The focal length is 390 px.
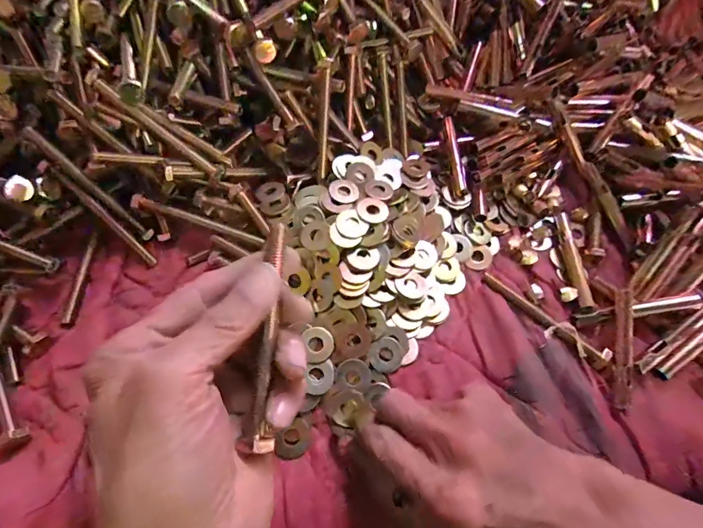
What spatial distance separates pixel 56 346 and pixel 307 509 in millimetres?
209

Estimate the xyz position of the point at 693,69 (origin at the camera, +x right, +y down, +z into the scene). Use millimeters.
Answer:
(354, -201, 408)

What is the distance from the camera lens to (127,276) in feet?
1.020

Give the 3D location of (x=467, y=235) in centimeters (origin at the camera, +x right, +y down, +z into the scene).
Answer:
(9.8, -2.4, 33.3)

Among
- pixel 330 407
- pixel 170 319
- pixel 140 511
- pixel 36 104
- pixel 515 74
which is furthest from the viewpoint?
pixel 515 74

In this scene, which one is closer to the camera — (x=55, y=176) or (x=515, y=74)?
(x=55, y=176)

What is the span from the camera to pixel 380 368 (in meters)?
0.282

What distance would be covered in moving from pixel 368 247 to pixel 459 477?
16.2 centimetres

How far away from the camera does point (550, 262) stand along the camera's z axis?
0.336 m

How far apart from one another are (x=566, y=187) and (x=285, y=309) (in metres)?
0.322

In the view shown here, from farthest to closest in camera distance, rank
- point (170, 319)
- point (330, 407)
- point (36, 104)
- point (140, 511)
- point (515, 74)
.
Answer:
point (515, 74) > point (36, 104) > point (330, 407) > point (170, 319) > point (140, 511)

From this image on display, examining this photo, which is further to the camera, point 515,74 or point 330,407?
point 515,74

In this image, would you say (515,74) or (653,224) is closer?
(653,224)

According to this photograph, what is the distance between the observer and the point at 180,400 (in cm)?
14.5

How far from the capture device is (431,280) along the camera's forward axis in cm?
31.3

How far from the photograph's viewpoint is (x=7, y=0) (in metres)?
0.320

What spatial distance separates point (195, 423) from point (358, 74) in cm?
31.0

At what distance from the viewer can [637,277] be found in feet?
1.065

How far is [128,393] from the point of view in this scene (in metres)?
0.143

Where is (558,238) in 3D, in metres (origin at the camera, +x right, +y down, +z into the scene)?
(0.177, -0.021, 0.337)

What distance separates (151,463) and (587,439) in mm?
275

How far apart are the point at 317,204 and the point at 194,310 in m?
0.155

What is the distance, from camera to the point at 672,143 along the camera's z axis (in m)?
0.332
